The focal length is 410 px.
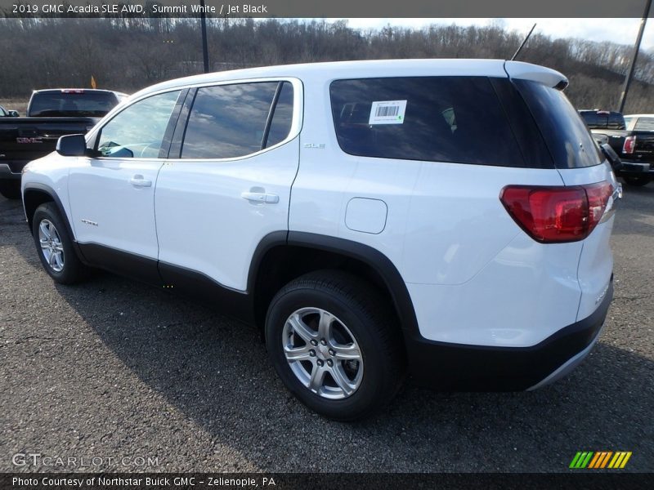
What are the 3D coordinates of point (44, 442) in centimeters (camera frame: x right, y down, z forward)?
(-140, 98, 205)

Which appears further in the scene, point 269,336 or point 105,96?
point 105,96

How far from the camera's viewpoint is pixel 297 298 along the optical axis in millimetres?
2131

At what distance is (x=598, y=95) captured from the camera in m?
38.3

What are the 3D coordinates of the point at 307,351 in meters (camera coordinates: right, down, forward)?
(-0.10, 0.57, 2.21)

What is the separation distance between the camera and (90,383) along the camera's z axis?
8.14 feet

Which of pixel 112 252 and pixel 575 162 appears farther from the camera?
pixel 112 252

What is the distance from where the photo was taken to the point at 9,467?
1.90 metres

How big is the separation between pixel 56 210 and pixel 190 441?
2.68 m

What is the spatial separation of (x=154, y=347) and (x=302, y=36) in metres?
42.9

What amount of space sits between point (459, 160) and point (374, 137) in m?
0.43

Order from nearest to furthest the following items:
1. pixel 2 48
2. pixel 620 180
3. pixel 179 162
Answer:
pixel 179 162 < pixel 620 180 < pixel 2 48

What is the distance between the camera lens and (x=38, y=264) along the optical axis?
445 cm

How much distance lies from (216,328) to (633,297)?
12.1 ft

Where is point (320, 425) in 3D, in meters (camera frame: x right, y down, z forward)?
(-0.04, 0.96, 2.20)

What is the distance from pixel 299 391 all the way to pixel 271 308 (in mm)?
486

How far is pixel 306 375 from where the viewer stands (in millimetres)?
2283

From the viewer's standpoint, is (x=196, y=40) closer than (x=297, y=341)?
No

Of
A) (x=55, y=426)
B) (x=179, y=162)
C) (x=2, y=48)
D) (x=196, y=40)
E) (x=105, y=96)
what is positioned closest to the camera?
(x=55, y=426)

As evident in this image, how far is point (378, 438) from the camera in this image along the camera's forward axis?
6.90 ft

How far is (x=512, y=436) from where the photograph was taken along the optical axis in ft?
6.97

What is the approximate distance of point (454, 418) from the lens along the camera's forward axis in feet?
7.40

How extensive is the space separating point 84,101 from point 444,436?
8.84 meters
